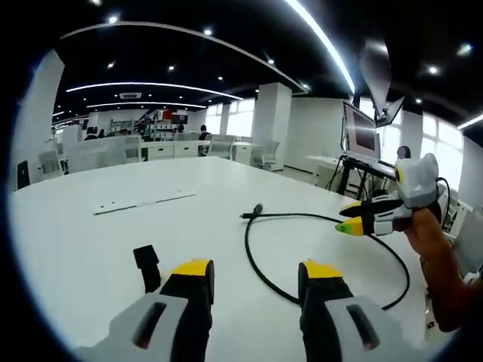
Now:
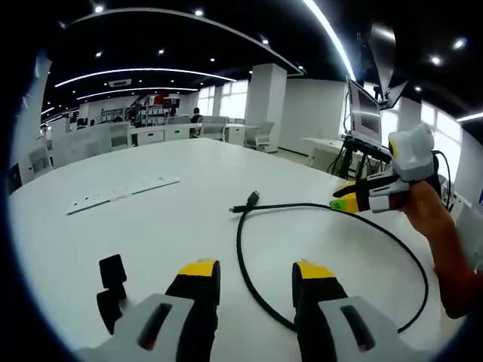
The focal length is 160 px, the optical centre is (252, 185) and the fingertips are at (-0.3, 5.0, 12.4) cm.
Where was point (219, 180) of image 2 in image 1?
[229, 195]
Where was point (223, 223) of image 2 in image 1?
[232, 227]
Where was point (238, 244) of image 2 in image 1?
[246, 241]
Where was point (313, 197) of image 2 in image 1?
[313, 209]
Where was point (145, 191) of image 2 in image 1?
[166, 201]
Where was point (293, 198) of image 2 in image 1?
[294, 209]
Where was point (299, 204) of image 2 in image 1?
[300, 214]
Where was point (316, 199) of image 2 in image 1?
[316, 211]
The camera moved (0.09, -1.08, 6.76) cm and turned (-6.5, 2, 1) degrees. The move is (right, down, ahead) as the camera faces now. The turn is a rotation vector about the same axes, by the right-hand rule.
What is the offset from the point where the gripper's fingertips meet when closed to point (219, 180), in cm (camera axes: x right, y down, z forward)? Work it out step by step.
Match in image 1: (229, 195)
Lens distortion: small
Without the rotation = (229, 195) rotated by (6.5, -2, -1) degrees = (223, 177)
Parallax in x = 223 - 219 = 4 px, too small to triangulate
Estimated depth ~ 36.5 cm
Right of the camera ~ -7.8 cm
Down from the camera ~ -1.2 cm
Offset = (right, down, depth) - fingertips = (-7.8, -1.2, 36.5) - (-0.3, 5.0, 12.4) = (-7.5, -6.2, 24.1) cm
Would the fingertips close on that exact spot? no
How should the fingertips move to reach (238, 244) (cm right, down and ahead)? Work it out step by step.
Match in image 1: (246, 241)
Lens distortion: small
Without the rotation = (246, 241) rotated by (6.5, -2, -1) degrees = (241, 222)
Parallax in y = 222 - 244 = -22 px
Pixels from centre = 222 - 185 = 37 px
Depth = (focal length * move down - pixels from centre * move ahead) / parallax = (160 * (-1.08) - 37 * 6.76) / (-22) = (-172.8 - 250.12) / (-22) = -422.92 / (-22) = 19.2 cm
Right of the camera ~ -1.9 cm
Down from the camera ~ 7.4 cm
Offset = (right, down, depth) - fingertips = (-1.9, 7.4, 19.2) - (-0.3, 5.0, 12.4) = (-1.6, 2.4, 6.8) cm
Would the fingertips close on that exact spot? no
